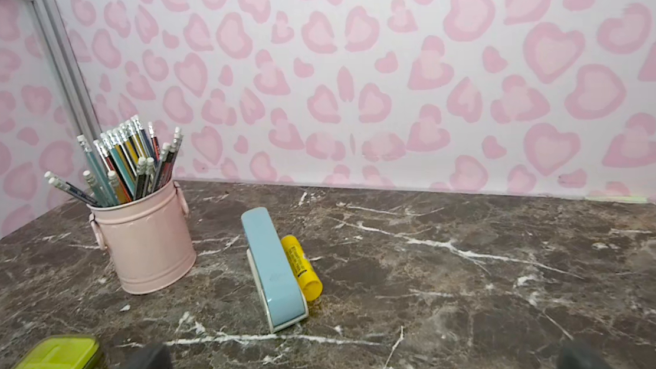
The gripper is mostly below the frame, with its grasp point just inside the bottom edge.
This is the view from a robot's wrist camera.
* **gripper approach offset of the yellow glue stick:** 25.8 cm.
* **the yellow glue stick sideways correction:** Left 5.6 cm.
